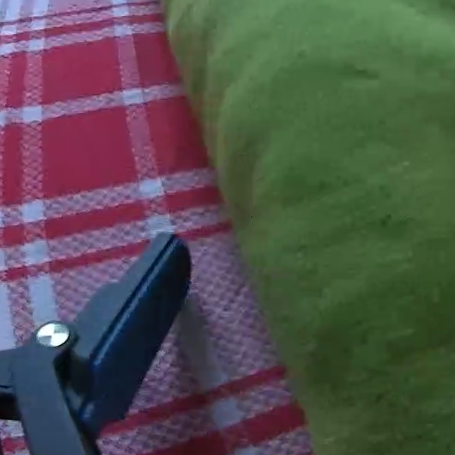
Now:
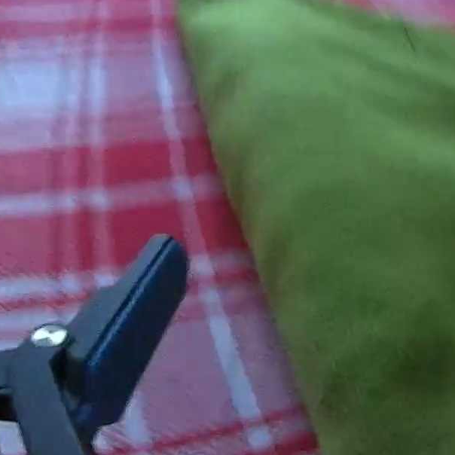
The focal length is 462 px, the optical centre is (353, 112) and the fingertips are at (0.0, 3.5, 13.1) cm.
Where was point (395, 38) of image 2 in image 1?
out of view
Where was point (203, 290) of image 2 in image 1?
[156, 219]
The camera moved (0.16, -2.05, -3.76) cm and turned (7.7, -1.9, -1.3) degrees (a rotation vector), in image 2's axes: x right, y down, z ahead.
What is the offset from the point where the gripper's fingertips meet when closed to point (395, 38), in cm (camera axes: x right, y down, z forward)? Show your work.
Match in image 1: out of view, so can't triangulate
Depth by eye ≈ 27.7 cm
Right of the camera = (x − centre x) × depth / focal length = (395 − 353) × 27.7 / 462 = 2.5 cm
Down from the camera = (y − centre y) × depth / focal length = (38 − 112) × 27.7 / 462 = -4.4 cm
From the fingertips = (right, down, depth) − fingertips = (2.5, -4.4, 27.7) − (0.0, 3.5, 13.1) = (2.5, -7.9, 14.6) cm
Would the fingertips close on that exact spot? no
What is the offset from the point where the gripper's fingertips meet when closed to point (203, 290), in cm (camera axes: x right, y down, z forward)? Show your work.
Match in image 1: (156, 219)
Lens distortion: large, but it has little effect on this depth
Without the rotation = (156, 219) rotated by (-7.7, 1.9, 1.3) degrees = (163, 280)
Disparity in x = 163 − 203 = -40 px
Pixels from centre = 163 − 353 = -190 px
Depth = (focal length × move right − pixels from centre × move ahead) / disparity = (462 × 0.16 − (-190) × (-3.76)) / (-40) = (73.92 − 714.4) / (-40) = -640.48 / (-40) = 16.0 cm
Right of the camera ≈ -5.7 cm
Down from the camera ≈ 6.8 cm
From the fingertips = (right, down, depth) − fingertips = (-5.7, 6.8, 16.0) − (0.0, 3.5, 13.1) = (-5.7, 3.3, 2.9) cm
Would the fingertips close on that exact spot? no
